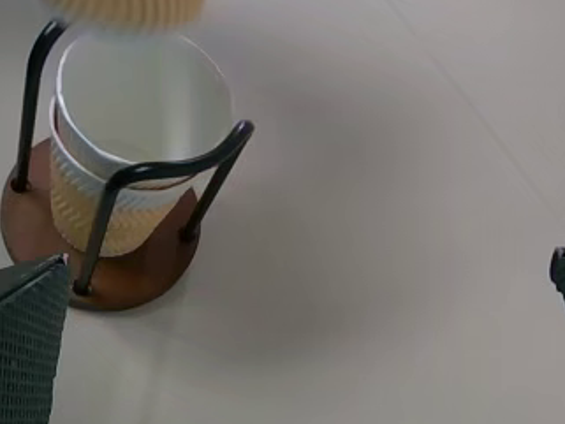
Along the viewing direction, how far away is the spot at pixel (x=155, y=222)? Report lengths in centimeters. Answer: 32.0
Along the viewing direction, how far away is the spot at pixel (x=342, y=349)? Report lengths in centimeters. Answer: 39.4
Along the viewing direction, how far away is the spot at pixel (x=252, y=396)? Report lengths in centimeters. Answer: 36.1
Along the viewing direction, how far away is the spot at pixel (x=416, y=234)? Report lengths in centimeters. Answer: 45.3
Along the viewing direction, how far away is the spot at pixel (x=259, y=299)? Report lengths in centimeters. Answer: 38.6
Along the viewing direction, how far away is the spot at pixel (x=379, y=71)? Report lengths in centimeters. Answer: 50.9
